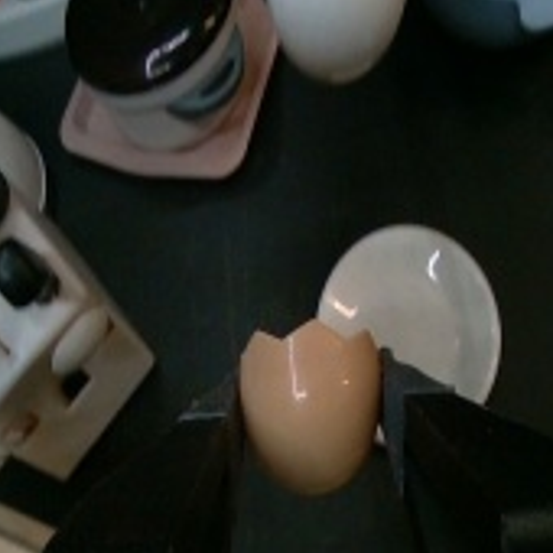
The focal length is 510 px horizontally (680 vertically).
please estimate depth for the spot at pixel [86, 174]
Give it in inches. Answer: about 14.9 inches
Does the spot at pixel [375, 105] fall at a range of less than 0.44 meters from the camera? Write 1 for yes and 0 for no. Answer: 1
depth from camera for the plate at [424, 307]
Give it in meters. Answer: about 0.286 meters
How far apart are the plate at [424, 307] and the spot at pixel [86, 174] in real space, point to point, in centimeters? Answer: about 25.0 centimeters
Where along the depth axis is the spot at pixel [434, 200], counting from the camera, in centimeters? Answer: about 31.4 centimeters
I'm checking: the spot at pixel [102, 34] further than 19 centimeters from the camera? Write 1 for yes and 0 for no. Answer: 1
